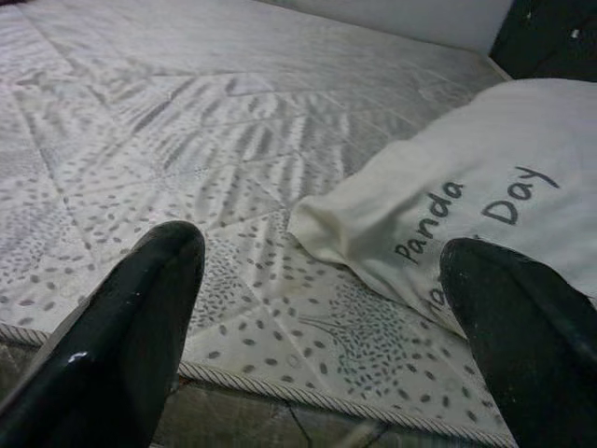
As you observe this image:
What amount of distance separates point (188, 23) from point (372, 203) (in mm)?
820

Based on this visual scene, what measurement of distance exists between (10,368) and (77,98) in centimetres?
40.2

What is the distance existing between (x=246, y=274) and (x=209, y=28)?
79.8 cm

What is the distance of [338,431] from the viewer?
25.6 cm

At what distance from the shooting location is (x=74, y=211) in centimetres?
35.2

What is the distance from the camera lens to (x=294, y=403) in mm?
256

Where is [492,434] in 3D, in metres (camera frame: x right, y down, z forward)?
(0.134, 0.149, 0.264)

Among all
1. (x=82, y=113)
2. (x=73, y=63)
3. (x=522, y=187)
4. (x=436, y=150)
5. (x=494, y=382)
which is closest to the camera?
(x=494, y=382)

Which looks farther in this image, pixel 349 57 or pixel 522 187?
pixel 349 57

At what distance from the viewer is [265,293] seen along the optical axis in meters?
0.320

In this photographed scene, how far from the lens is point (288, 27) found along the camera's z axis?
1.079m

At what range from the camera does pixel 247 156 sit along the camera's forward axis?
488mm

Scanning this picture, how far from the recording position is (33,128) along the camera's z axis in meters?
0.448

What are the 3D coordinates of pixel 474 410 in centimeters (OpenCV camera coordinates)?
(12.7, 13.7, 27.5)

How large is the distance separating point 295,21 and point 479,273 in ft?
4.098

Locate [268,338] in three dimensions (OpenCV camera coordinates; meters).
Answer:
(-0.025, 0.088, 0.287)

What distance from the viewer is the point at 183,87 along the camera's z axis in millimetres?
620

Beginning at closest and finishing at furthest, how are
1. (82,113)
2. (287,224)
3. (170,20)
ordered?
(287,224) → (82,113) → (170,20)

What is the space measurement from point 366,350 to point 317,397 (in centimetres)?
5.7

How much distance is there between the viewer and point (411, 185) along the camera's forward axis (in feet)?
0.996

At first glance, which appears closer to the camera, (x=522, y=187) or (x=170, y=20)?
(x=522, y=187)

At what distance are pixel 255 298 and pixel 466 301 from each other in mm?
242

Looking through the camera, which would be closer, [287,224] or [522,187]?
[522,187]
